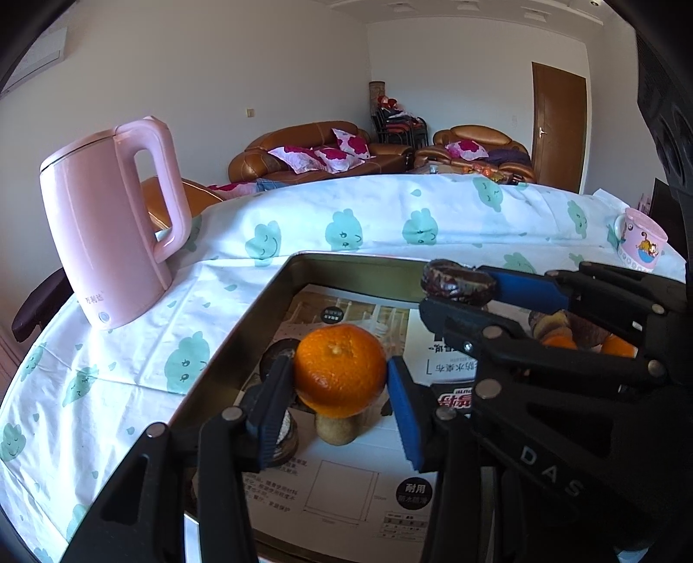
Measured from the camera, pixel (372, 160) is 2.554 m away.
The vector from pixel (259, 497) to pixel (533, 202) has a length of 0.446 m.
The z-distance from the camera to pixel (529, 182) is 2.247 m.
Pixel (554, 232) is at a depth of 0.279 m.
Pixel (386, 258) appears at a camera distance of 0.197 m.
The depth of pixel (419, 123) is 3.118 m.
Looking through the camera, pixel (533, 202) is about 0.290 m away.
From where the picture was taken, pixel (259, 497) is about 0.107 m away.
